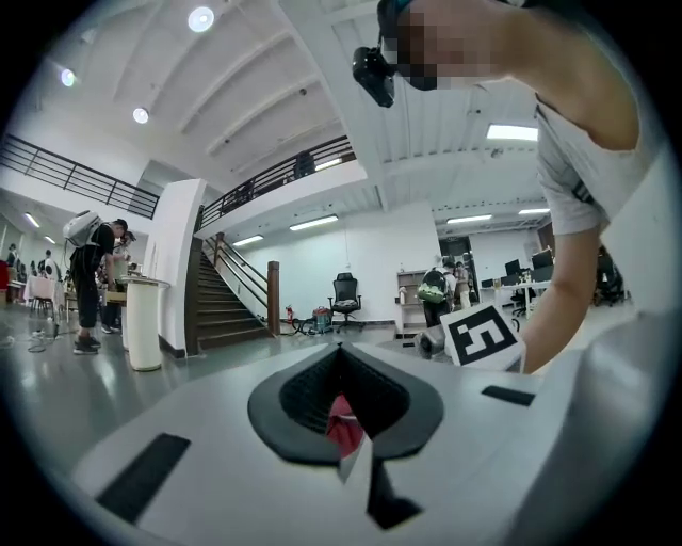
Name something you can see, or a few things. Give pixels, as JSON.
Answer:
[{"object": "extinguisher", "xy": [342, 422]}]

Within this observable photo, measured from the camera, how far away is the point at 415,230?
3.11 metres

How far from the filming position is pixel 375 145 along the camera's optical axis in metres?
1.68

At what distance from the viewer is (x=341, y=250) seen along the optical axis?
3.63 metres

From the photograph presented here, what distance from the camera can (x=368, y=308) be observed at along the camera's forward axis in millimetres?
3239

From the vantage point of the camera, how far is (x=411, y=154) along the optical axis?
1.98 m

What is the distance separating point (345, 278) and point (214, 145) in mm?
6500

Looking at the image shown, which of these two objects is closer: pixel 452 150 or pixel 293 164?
pixel 452 150

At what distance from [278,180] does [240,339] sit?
129.49 inches

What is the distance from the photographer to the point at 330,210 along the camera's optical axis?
140.06 inches

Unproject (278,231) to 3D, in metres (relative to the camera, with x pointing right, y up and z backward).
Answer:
(-1.754, 1.085, -4.377)

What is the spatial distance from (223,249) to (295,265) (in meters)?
1.89

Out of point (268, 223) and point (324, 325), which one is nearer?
point (324, 325)

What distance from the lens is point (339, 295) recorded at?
10.827ft

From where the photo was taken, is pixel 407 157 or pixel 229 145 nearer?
pixel 407 157

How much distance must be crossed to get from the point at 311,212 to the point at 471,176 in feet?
11.32

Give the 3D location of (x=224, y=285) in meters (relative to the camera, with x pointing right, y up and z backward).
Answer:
(-2.419, -0.328, -2.935)

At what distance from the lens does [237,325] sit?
85.70 inches
